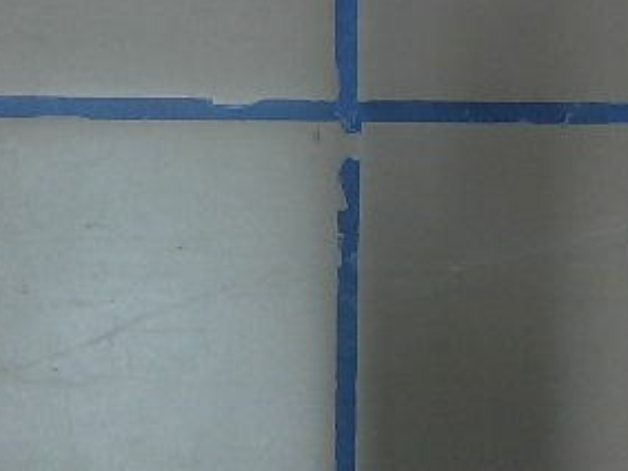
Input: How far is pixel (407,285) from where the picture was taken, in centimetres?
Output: 48.5 cm from the camera.
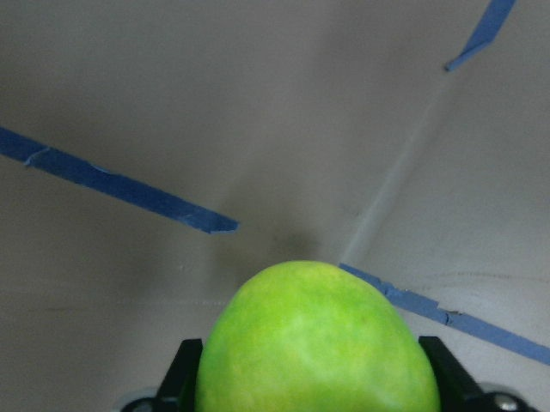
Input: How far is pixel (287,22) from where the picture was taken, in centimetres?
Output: 14.9 cm from the camera.
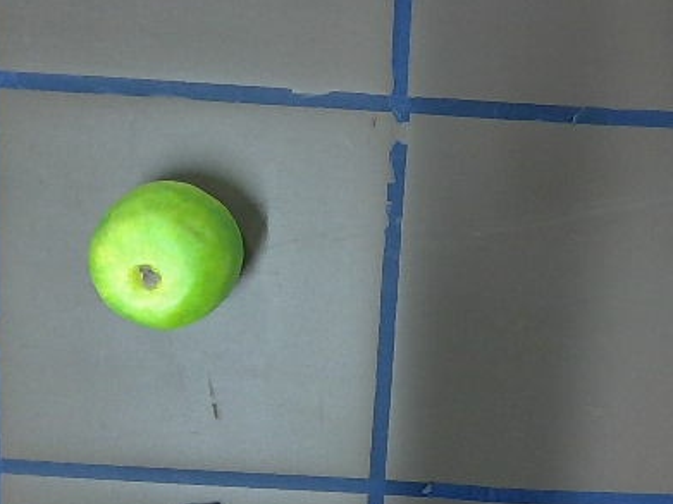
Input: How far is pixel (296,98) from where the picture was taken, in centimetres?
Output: 46.1 cm from the camera.
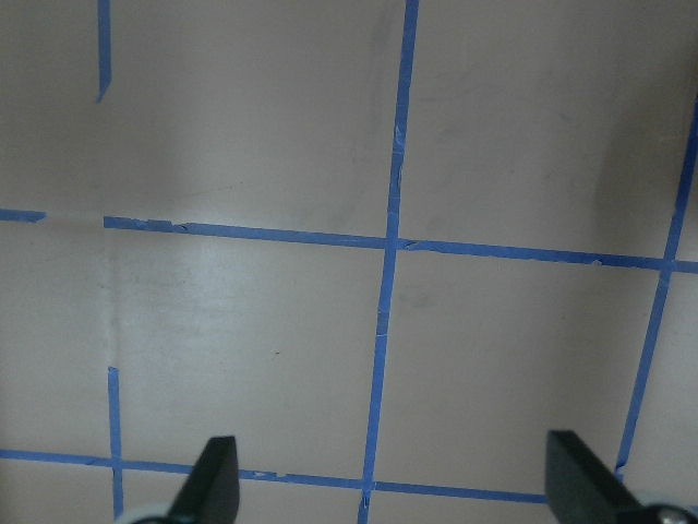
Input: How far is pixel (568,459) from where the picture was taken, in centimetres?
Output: 12.9 cm from the camera.
